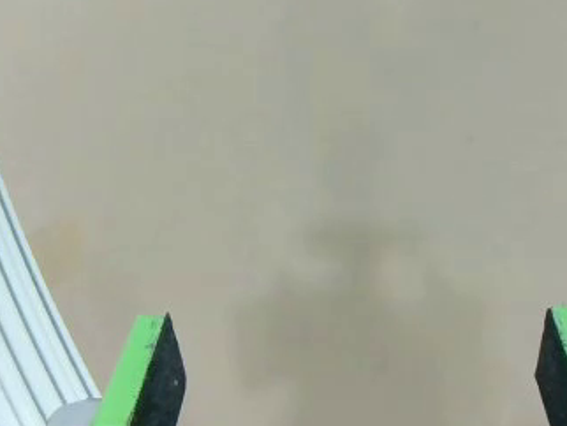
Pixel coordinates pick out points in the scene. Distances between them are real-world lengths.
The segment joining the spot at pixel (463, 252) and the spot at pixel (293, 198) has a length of twelve centimetres.
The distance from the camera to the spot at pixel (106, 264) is forty-five centimetres.
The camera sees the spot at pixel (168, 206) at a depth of forty-five centimetres.
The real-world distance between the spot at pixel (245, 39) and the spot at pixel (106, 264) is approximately nineteen centimetres.
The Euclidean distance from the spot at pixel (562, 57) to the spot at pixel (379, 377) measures twenty-seven centimetres.
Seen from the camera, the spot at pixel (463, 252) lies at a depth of forty-two centimetres.
